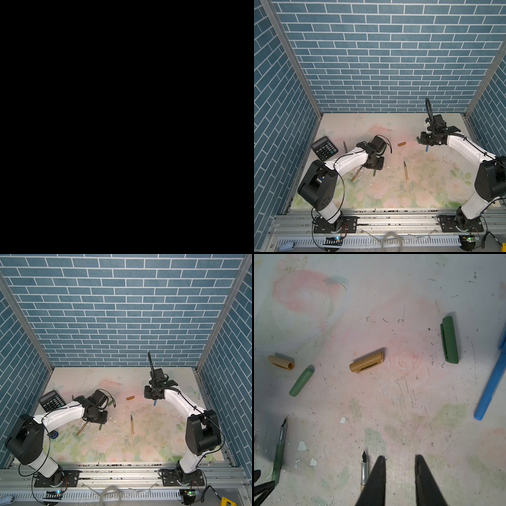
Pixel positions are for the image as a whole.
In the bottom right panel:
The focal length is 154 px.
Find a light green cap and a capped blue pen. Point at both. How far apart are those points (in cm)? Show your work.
Light green cap: at (301, 380), depth ≈ 27.1 cm
Capped blue pen: at (504, 360), depth ≈ 18.1 cm
Offset across the image ≈ 29.6 cm
Depth offset = 27.1 - 18.1 = 9.0 cm
Distance = √(offset across the image² + depth offset²) = √(29.6² + 9.0²) = 30.9 cm
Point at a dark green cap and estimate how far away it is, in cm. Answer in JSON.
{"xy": [449, 340], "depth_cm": 19.8}
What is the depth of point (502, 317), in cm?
19.1
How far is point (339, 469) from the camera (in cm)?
25.4
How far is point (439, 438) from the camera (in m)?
0.209
